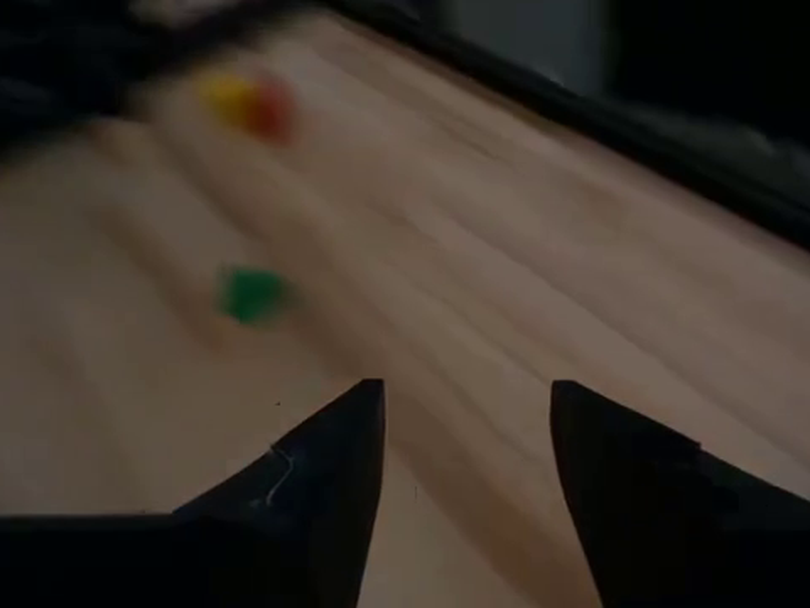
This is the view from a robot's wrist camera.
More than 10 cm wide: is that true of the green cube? no
